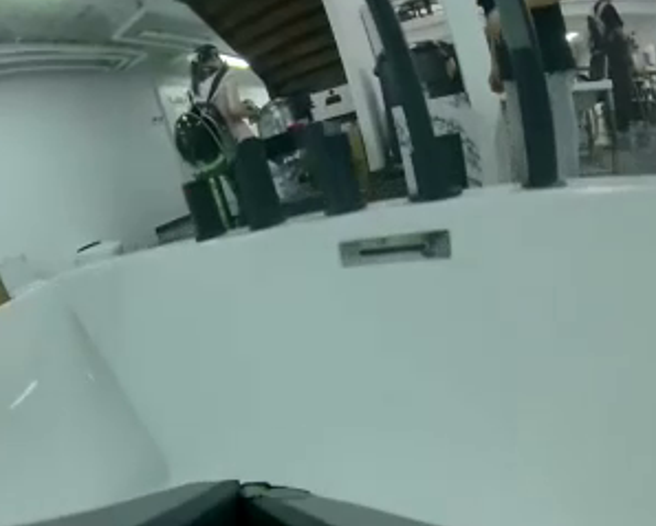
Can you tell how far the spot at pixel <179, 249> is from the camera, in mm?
438
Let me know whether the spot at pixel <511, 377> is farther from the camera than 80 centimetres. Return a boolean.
False
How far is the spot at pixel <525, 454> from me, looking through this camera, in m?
0.351
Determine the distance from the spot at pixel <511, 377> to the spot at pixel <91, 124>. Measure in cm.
423.7
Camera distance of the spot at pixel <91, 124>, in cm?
304.3
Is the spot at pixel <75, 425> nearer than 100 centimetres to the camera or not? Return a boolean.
True
